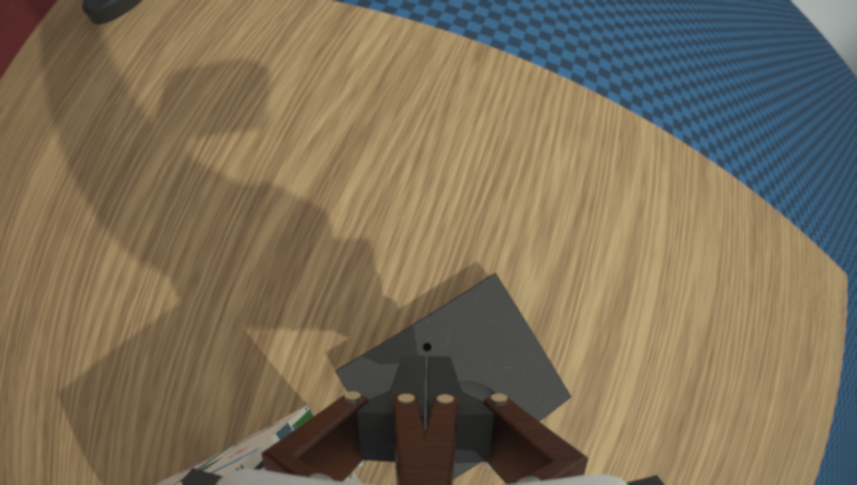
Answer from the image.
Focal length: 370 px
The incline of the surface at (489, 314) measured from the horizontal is 0 deg.
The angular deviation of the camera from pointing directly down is 14 deg.
